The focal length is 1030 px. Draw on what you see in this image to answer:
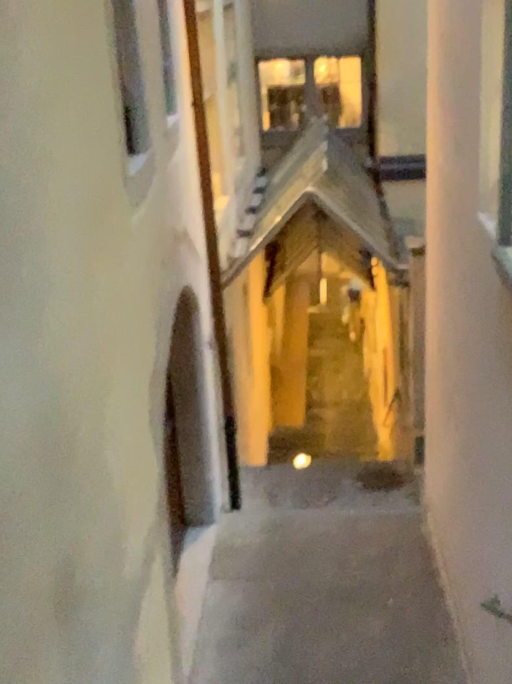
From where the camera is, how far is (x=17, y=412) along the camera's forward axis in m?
2.66

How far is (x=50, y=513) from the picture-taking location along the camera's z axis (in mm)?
2944

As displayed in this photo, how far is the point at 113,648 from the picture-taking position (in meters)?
3.73

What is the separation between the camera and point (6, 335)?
2610mm

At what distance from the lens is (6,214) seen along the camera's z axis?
8.77 feet

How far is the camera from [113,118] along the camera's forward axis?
424cm

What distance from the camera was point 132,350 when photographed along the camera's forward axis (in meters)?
4.49

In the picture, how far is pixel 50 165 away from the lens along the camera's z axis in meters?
3.16

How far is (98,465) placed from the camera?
364 cm
